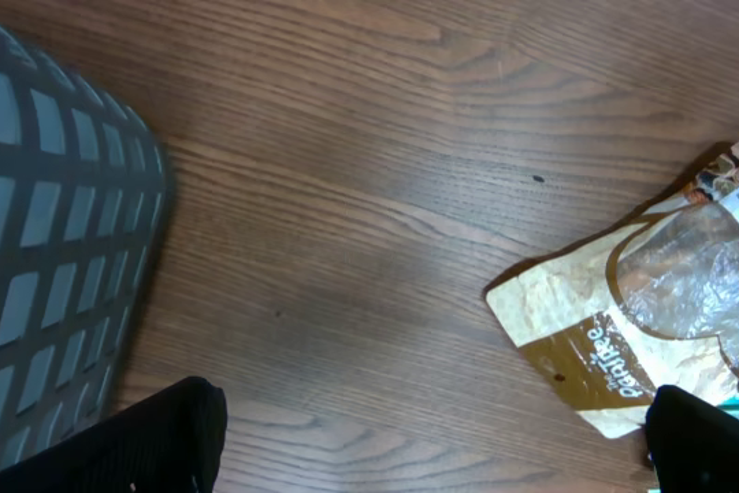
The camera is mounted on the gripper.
Getting the TCP in line with the grey basket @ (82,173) takes 146 millimetres to the left and 19 millimetres up.
Ignoring sideways offset, the grey basket is ahead of the fingertips along the approach axis by 107 millimetres.
